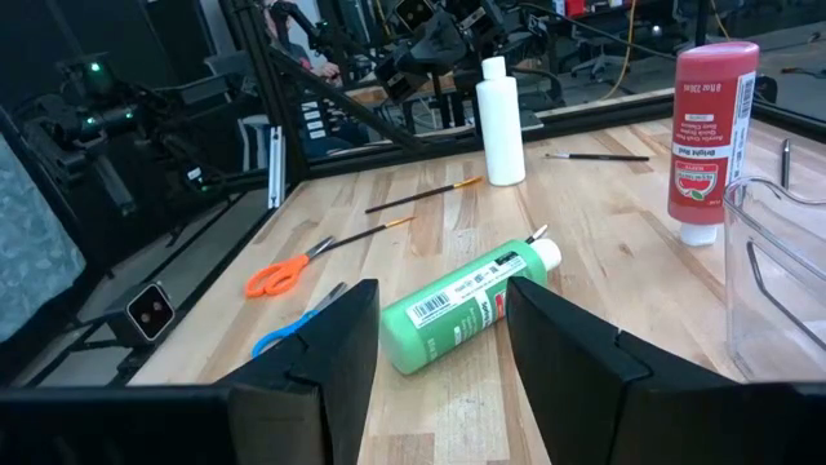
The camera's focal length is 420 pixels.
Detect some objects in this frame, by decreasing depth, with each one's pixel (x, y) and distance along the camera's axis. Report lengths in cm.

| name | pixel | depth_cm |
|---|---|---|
| orange scissors | [275, 279] | 45.8 |
| red paint bottle | [714, 85] | 29.4 |
| green paint bottle | [429, 322] | 29.0 |

